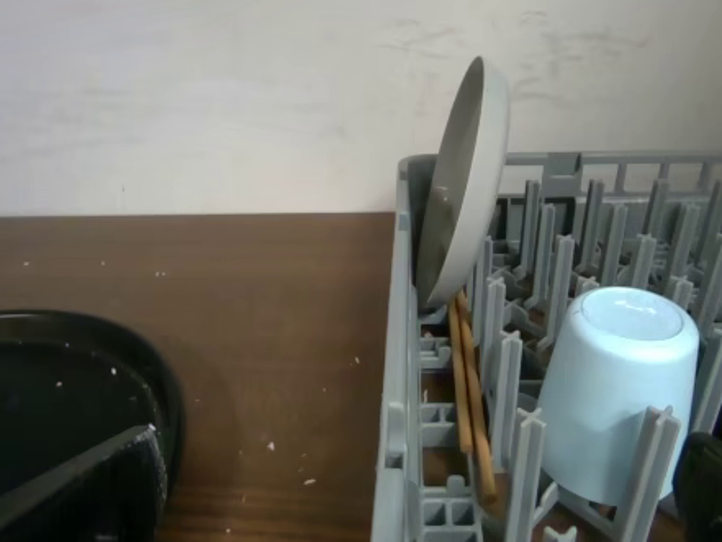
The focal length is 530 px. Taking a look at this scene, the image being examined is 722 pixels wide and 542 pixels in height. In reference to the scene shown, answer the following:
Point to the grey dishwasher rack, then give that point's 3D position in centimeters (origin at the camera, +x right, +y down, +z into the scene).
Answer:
(403, 411), at (1.7, 5.4, 20.5)

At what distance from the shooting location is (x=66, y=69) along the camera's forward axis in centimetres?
59.0

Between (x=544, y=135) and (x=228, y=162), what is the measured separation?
14.09 inches

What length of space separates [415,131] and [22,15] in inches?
16.50

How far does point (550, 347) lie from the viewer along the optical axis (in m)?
0.37

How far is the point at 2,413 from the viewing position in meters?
0.37

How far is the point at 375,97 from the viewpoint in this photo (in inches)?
22.34

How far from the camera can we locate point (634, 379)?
21.3 centimetres

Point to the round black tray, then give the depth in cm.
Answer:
(7, 387), 39.5 cm

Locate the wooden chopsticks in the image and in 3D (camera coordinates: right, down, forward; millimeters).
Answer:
(470, 403), at (65, 78, 309)

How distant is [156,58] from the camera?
57.4 cm

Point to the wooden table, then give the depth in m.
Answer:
(252,280), 0.507 m

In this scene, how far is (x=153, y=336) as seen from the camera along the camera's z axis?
44.0 centimetres

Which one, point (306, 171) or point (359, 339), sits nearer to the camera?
point (359, 339)

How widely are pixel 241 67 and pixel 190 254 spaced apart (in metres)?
0.20

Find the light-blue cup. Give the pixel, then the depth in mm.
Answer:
(621, 387), 216 mm

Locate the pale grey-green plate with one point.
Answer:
(465, 182)

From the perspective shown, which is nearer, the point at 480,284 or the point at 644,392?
the point at 644,392

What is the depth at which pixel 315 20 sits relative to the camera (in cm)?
53.7

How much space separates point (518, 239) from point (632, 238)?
10.5 cm

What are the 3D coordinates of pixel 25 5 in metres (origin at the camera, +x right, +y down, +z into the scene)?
(-0.338, -0.269, 0.563)

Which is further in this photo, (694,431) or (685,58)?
(685,58)

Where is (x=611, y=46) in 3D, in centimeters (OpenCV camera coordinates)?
(25.6, -23.0, 51.5)
